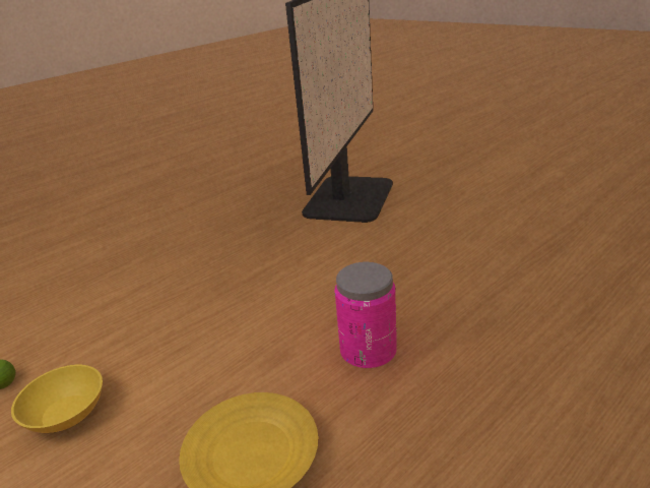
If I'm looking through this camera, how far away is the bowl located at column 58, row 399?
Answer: 75cm
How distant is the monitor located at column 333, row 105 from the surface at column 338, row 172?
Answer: 17cm
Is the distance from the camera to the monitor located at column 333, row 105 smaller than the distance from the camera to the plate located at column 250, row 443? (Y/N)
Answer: N
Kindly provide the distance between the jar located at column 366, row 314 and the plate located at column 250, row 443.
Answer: 21cm
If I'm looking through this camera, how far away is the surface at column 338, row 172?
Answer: 118cm
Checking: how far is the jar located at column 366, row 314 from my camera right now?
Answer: 70cm
